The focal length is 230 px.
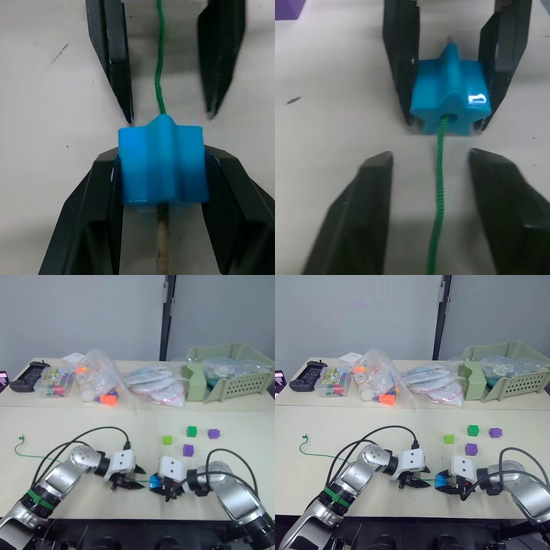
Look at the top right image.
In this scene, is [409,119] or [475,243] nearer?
[475,243]

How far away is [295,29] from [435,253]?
166mm

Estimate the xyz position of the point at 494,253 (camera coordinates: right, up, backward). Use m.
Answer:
(0.025, -0.036, -0.069)

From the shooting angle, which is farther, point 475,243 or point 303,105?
point 303,105

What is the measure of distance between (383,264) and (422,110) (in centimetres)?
5.8

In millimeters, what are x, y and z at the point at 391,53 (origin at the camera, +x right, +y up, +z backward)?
(-9, 35, -94)

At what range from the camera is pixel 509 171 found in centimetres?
7.2

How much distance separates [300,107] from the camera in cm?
12.0

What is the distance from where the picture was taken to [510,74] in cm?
9.1

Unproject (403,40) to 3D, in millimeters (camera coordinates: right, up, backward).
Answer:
(-4, 40, -92)

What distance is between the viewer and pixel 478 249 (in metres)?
0.08

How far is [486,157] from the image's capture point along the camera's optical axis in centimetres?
8.5

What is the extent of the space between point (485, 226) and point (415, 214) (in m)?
0.03

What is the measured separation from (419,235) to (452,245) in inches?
0.51

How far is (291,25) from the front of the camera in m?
0.16

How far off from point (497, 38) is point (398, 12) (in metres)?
0.04

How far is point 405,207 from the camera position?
0.09 metres

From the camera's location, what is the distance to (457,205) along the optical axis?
90 millimetres

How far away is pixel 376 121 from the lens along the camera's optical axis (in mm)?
112

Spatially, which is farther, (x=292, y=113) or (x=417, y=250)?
(x=292, y=113)
